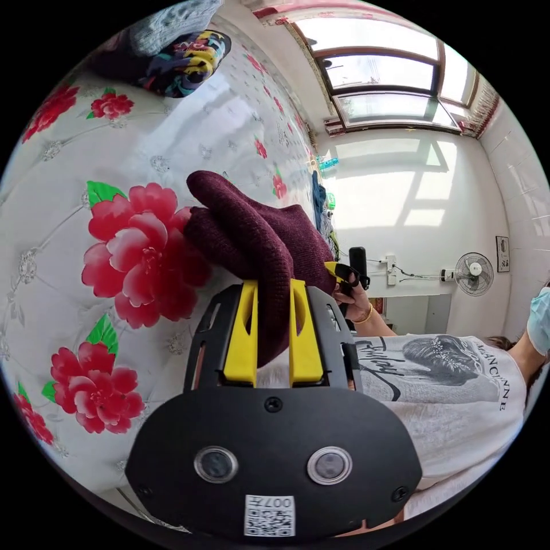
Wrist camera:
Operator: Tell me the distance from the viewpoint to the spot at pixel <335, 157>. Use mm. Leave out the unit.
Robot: 1564
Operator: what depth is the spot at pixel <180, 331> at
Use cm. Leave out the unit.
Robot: 21.6
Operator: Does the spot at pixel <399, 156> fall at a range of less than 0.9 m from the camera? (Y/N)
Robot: N
